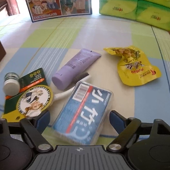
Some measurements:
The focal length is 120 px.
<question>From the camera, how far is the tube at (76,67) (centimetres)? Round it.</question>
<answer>About 20 cm</answer>
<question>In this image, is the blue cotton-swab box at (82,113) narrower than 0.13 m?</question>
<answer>Yes</answer>
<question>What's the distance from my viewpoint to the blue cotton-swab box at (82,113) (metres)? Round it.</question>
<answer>About 0.14 m</answer>
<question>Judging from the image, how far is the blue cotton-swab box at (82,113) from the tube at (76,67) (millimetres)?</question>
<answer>About 86 mm</answer>
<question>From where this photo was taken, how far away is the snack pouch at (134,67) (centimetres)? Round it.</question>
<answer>About 20 cm</answer>
